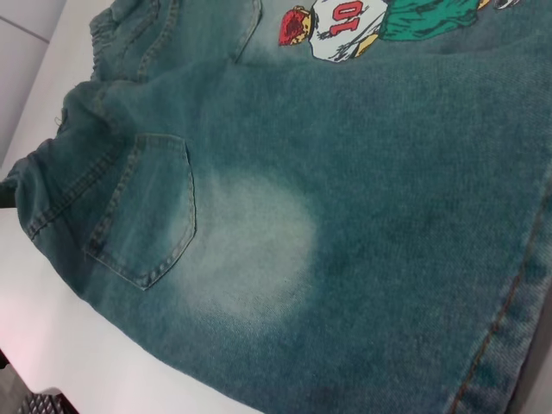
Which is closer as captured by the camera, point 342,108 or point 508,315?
point 508,315

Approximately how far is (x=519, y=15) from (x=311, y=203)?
13.1 centimetres

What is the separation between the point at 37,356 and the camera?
0.488 meters

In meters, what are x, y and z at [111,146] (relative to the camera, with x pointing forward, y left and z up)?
(0.479, 0.155, 0.058)

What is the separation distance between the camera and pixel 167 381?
0.334m

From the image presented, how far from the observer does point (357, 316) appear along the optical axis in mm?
240

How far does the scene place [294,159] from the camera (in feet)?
0.980

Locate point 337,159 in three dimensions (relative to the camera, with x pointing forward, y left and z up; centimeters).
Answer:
(27.5, -3.0, 2.6)

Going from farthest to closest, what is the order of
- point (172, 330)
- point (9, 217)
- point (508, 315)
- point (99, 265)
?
point (9, 217), point (99, 265), point (172, 330), point (508, 315)

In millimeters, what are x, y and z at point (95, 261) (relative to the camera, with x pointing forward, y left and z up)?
(446, 158, -44)

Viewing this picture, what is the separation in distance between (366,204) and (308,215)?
0.039 metres

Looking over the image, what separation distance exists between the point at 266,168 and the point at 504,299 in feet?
0.525

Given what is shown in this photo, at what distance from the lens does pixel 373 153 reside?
0.259 meters

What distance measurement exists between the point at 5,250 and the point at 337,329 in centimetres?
55.1

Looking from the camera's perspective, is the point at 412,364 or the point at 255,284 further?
the point at 255,284

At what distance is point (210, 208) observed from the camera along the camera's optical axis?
0.350m

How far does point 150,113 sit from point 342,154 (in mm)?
205

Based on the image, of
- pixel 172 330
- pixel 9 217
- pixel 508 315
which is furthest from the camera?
pixel 9 217

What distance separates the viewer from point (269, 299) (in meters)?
0.285

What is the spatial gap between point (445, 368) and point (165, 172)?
10.58 inches

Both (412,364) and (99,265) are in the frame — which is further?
(99,265)

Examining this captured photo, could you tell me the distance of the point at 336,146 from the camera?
0.910ft

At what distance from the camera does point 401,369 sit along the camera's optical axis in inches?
8.52
